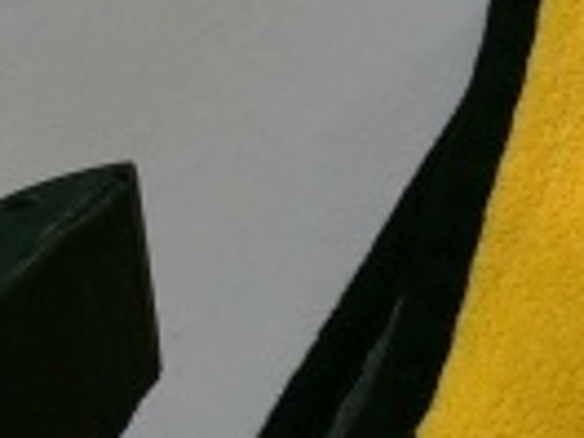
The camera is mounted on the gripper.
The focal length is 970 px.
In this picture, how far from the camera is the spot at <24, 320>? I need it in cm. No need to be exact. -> 8
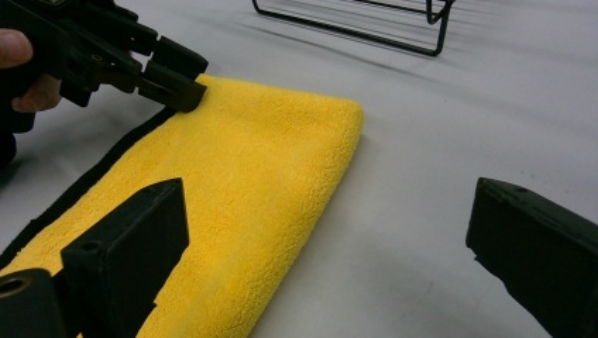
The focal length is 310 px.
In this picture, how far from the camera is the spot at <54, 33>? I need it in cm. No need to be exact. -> 16
